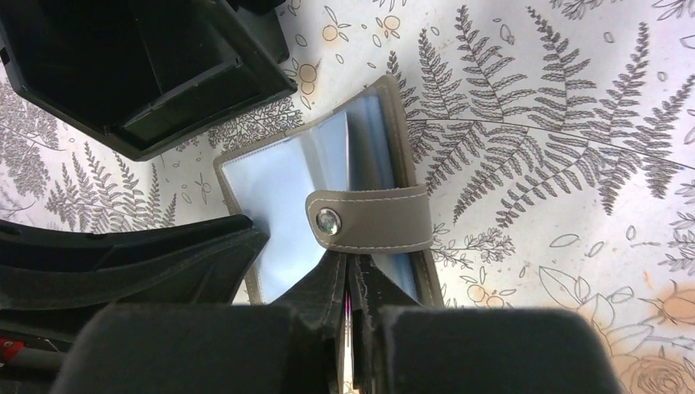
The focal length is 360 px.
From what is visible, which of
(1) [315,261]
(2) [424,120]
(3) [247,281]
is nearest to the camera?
(2) [424,120]

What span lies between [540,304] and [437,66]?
128mm

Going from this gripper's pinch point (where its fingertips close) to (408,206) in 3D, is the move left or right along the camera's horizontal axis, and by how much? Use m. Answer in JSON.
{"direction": "right", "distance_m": 0.019}

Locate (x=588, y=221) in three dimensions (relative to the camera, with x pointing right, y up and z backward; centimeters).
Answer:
(10.9, -0.9, -16.1)

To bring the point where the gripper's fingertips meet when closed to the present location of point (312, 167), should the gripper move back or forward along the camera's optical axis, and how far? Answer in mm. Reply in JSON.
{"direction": "forward", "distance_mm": 35}

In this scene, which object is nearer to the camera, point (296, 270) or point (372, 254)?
point (372, 254)

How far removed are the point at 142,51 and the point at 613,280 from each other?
0.30 metres

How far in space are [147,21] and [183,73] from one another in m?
0.04

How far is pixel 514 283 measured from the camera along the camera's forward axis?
0.18 meters

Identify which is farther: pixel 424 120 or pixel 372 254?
pixel 424 120

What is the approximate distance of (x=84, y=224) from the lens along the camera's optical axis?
296mm

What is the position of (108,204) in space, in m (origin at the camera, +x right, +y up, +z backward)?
(-0.193, -0.003, -0.280)

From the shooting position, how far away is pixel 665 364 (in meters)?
0.16

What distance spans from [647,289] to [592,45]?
0.11m

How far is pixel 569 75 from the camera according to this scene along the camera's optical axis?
0.15 m

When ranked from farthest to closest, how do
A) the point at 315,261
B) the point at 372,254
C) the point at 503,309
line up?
the point at 315,261, the point at 372,254, the point at 503,309

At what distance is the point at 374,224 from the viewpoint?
115 mm

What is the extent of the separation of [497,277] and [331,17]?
0.16m

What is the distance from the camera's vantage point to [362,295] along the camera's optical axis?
0.08 meters

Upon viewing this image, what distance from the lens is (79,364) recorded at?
0.099 feet

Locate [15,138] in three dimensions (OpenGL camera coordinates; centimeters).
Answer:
(-29.4, 5.5, -30.8)

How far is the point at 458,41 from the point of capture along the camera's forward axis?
0.17m

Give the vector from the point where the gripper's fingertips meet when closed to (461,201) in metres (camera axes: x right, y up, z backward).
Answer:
(0.057, 0.018, -0.030)

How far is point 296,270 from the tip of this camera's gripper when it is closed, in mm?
73

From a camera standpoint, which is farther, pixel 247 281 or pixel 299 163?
pixel 247 281

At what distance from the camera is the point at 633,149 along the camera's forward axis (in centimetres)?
14.9

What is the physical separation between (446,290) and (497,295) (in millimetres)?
26
